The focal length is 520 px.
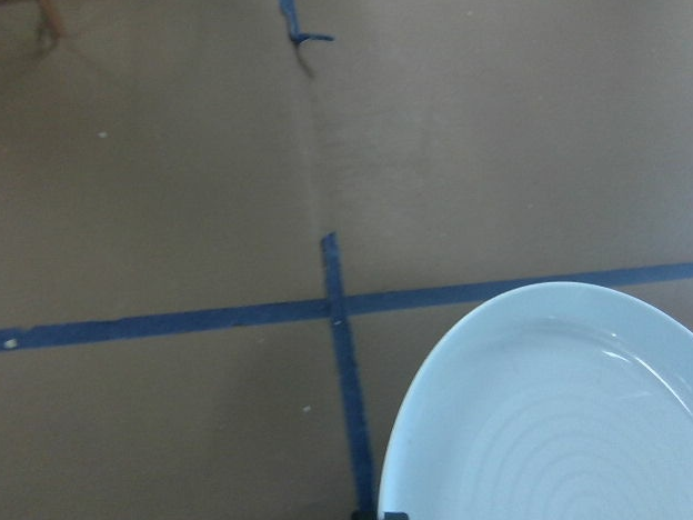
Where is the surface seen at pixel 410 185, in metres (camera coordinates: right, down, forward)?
(0.038, -0.044, 0.305)

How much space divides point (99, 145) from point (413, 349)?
7.74 inches

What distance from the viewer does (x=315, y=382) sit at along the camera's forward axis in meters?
0.244

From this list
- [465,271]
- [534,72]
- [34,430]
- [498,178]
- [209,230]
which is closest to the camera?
[34,430]

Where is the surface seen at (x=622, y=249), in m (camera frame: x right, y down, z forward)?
(0.168, -0.006, 0.316)

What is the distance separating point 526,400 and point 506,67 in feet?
0.820

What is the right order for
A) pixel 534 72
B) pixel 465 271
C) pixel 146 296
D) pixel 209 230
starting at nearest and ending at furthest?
1. pixel 146 296
2. pixel 209 230
3. pixel 465 271
4. pixel 534 72

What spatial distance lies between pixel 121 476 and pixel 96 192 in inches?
5.41

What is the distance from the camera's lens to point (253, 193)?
0.912 feet

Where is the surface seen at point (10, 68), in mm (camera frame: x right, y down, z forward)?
(-184, -105, 281)

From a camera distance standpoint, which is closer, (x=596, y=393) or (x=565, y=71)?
(x=596, y=393)

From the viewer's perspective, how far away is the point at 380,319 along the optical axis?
264 millimetres

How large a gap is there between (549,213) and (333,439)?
188 millimetres

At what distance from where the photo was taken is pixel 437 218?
0.298 meters

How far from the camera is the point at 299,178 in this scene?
287 millimetres

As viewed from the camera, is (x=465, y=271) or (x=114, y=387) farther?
(x=465, y=271)

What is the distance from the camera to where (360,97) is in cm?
32.4

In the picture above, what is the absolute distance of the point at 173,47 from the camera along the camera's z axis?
31.1 centimetres

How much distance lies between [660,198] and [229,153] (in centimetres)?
27.9

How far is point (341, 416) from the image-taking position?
0.240 m

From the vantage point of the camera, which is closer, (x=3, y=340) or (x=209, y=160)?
(x=3, y=340)

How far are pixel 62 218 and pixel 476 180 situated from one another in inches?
9.02

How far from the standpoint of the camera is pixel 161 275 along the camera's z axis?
25.1 centimetres
